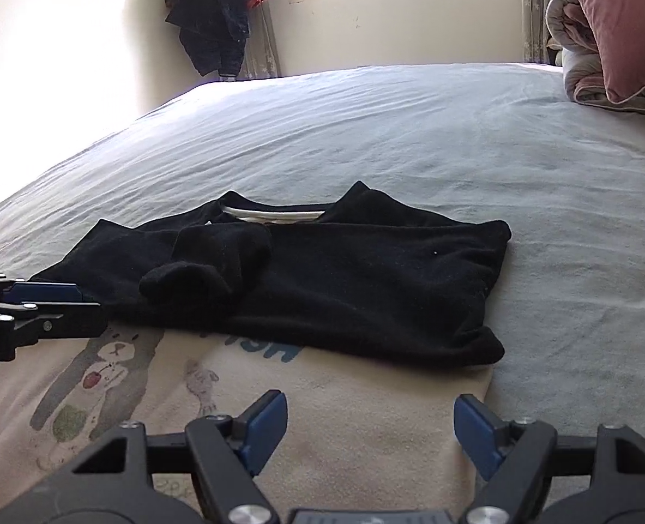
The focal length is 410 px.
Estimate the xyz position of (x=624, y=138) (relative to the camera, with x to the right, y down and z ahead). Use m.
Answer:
(0.402, -0.183, 0.425)

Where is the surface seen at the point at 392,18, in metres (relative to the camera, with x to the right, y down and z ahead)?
(0.363, -1.443, 2.062)

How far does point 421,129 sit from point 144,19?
7.334 ft

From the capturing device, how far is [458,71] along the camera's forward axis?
3.364 ft

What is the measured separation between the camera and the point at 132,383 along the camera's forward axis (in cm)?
22.4

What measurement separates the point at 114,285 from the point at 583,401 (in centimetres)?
34.1

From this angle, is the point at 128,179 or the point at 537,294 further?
the point at 128,179

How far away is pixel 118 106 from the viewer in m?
1.935

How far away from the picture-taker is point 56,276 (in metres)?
0.327

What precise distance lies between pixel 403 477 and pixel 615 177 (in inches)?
14.63

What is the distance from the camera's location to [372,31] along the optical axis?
215.0 centimetres

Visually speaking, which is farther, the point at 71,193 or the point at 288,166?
the point at 71,193

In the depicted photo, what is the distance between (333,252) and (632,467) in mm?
237

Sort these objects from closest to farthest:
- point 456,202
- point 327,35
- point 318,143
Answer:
point 456,202, point 318,143, point 327,35

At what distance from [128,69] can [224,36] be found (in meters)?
0.581

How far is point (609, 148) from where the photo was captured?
401mm

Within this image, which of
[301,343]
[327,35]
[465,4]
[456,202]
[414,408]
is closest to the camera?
[414,408]

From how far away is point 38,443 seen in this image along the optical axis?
7.52 inches

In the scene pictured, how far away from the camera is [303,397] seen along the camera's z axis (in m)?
0.189

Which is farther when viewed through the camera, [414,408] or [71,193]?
[71,193]

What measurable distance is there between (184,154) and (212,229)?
1.479ft

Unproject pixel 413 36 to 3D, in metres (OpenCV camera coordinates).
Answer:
(0.487, -1.331, 2.070)

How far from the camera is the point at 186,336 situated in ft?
0.825
